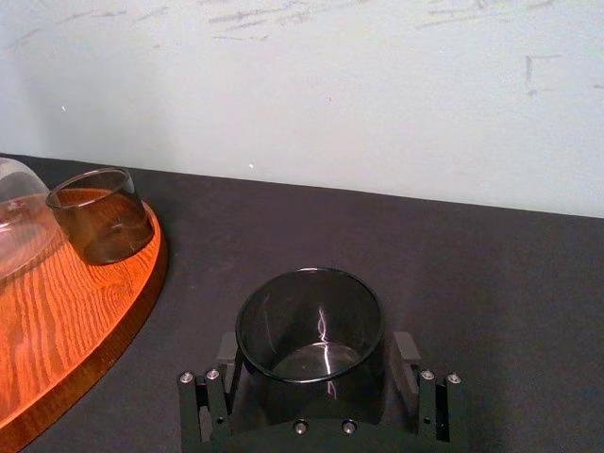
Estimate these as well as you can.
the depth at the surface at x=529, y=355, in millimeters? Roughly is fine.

197 mm

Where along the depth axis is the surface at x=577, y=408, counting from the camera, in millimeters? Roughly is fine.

171 mm

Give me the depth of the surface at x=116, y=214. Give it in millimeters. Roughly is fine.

298 mm

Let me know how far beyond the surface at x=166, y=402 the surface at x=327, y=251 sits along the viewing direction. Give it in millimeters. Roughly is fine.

91 mm

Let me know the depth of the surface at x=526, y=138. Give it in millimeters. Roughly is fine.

283 mm

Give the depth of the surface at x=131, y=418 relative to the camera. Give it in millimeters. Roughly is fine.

197 mm

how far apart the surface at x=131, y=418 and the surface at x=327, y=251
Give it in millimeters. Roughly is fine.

170 mm

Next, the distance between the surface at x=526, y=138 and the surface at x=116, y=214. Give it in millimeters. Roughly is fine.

327 mm

